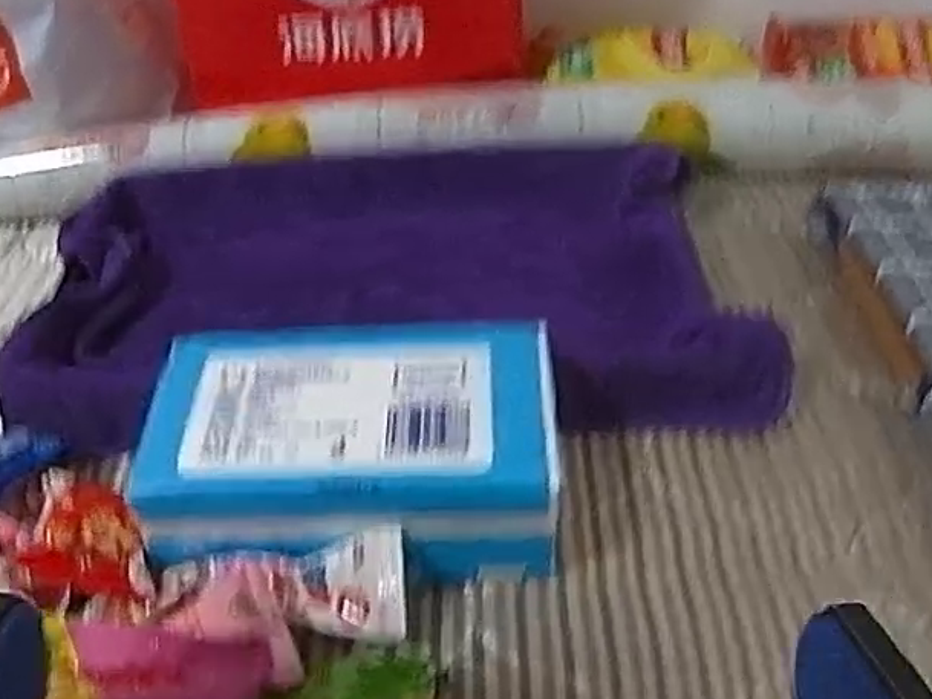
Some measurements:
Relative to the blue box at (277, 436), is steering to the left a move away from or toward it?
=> toward
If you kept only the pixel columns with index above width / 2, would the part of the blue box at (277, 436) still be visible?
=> no
